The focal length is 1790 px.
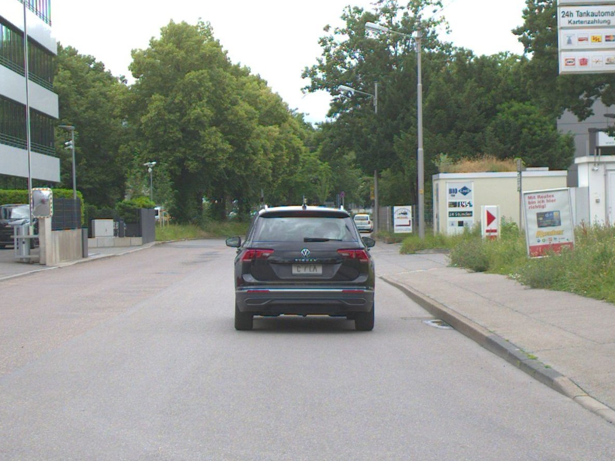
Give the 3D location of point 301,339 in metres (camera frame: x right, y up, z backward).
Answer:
(-0.07, -1.28, -21.19)

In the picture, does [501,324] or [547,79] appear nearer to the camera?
[501,324]

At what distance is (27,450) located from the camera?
11239mm

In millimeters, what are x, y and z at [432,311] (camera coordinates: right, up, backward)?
(1929, -1241, -27714)

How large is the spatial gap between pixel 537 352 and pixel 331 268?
4.42 meters

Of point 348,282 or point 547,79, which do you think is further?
point 547,79

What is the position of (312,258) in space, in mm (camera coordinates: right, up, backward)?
(67, -340, -21907)

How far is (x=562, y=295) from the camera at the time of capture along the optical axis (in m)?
27.2

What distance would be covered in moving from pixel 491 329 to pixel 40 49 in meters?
36.7

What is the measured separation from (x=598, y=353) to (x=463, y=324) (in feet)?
23.4

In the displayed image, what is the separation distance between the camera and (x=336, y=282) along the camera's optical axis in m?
22.0

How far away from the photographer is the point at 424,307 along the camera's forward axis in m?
28.7

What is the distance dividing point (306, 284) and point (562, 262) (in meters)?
10.6

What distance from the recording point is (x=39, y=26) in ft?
184

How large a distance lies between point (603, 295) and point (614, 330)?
6.26 m

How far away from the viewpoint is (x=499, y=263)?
38.7m

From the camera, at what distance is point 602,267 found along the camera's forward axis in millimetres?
26993

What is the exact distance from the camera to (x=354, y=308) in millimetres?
21985

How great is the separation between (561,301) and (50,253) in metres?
32.1

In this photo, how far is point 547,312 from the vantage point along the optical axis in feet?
78.3
